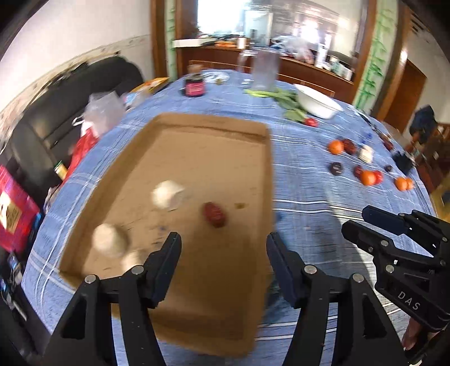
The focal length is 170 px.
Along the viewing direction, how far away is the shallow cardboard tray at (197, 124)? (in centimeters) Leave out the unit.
28.7
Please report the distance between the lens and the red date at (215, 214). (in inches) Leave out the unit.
7.2
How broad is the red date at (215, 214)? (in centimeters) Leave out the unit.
2.1
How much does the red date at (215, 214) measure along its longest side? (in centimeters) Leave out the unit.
3.3
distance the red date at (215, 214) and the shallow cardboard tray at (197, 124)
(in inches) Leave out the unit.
7.1
